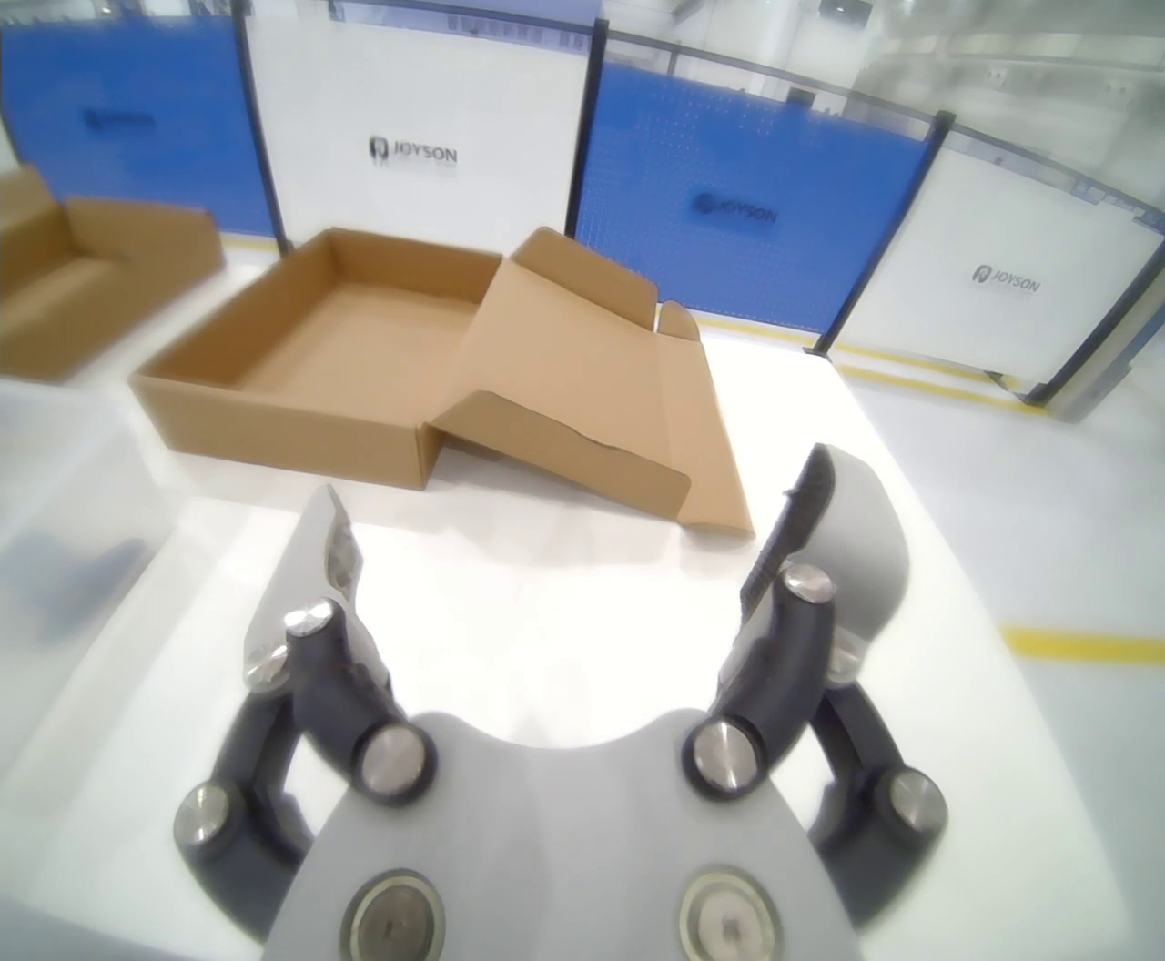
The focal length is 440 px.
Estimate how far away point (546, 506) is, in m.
0.35
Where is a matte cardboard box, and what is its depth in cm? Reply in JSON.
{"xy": [366, 348], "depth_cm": 45.3}
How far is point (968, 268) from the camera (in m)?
2.21
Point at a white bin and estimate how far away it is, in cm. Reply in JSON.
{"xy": [91, 515], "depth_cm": 27.9}
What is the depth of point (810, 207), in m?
2.04
